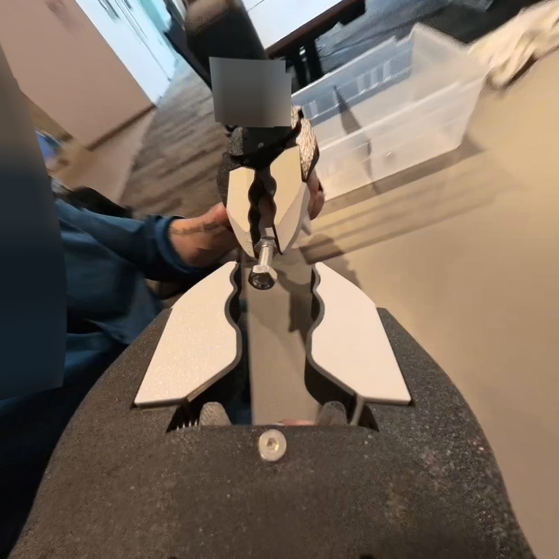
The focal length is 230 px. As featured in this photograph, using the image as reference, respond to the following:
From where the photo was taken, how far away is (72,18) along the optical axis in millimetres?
3411

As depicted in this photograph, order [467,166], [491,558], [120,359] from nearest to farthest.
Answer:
[491,558]
[120,359]
[467,166]

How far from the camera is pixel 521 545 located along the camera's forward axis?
0.041m

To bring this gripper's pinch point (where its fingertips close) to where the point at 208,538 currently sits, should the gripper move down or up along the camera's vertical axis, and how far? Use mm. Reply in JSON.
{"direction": "down", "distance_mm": 51}

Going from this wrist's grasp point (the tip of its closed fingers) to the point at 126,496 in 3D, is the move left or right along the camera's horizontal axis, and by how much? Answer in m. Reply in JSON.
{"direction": "left", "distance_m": 0.026}

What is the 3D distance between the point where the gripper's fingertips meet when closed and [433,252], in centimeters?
25.2

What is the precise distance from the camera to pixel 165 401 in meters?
0.062

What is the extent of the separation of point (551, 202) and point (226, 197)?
0.368m

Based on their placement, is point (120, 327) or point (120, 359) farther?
point (120, 327)

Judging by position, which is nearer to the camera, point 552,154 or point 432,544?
point 432,544

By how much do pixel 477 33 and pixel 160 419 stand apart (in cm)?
293.8

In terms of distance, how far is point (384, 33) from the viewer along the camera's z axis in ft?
7.725

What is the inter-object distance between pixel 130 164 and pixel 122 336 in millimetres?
4151

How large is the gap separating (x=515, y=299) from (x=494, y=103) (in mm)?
343

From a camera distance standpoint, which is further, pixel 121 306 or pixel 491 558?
pixel 121 306

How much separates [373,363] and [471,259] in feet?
0.948

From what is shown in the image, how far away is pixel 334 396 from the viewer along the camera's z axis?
6.9cm

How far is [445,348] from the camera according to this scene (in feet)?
0.802

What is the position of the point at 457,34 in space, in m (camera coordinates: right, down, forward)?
(1.399, -1.928, 1.846)

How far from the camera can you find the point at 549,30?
0.369 metres

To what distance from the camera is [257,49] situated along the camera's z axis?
170 mm

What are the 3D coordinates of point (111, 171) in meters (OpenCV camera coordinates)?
(-2.637, -1.694, 3.684)

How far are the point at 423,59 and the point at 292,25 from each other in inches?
52.02

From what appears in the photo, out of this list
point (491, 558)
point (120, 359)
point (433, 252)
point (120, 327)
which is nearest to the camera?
point (491, 558)

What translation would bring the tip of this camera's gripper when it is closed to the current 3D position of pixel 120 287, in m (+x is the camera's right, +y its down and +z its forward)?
(-0.271, 0.023, 0.258)

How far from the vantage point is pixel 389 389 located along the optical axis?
6.4 centimetres

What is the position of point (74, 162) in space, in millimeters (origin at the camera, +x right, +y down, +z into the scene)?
(-3868, -2204, 4423)
